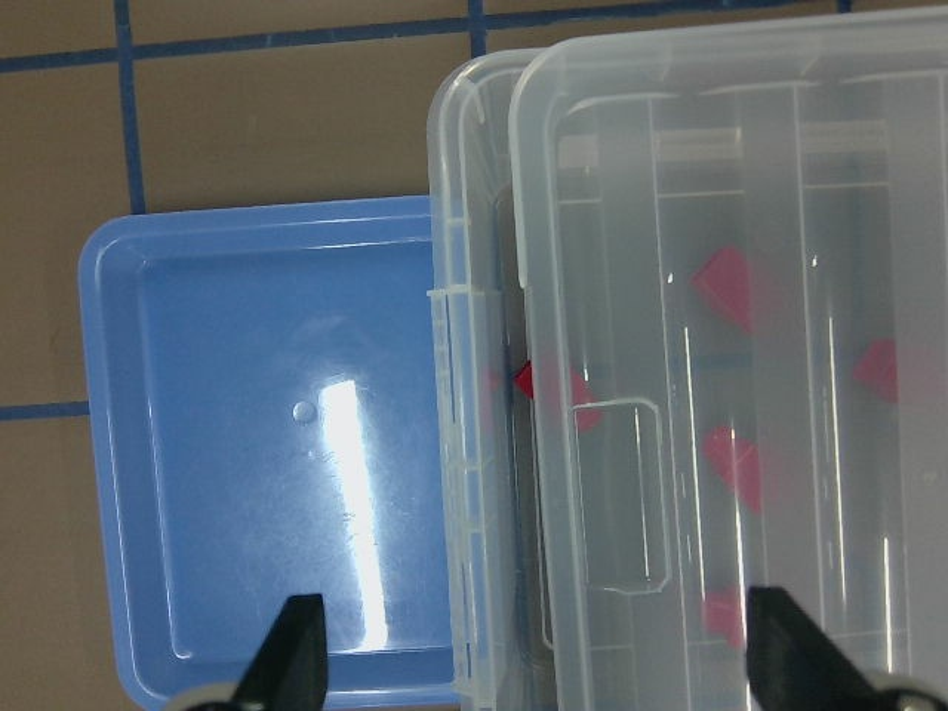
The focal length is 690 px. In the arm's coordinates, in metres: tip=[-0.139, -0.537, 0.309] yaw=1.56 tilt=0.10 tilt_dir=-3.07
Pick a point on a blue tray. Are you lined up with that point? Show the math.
Blue tray: pixel (261, 369)
Spot straight below the gripper: (504, 437)
Error right in the image ≈ -0.166 m
Error up in the image ≈ 0.048 m
Image right, in the arm's axes = (cos(yaw), sin(yaw)) = (cos(1.56), sin(1.56)) = (0.011, 1.000)
Image up, in the arm's axes = (-sin(yaw), cos(yaw)) = (-1.000, 0.011)
Move = error right * image right + error up * image up = -0.166 * (0.011, 1.000) + 0.048 * (-1.000, 0.011) = (-0.050, -0.165) m
Target = tip + move = (-0.139, -0.537) + (-0.050, -0.165) = (-0.189, -0.702) m
Length of the move = sqrt((-0.050)^2 + (-0.165)^2) = 0.172 m
Lined up (within 0.02 m)? 0.172 >= 0.02, so no
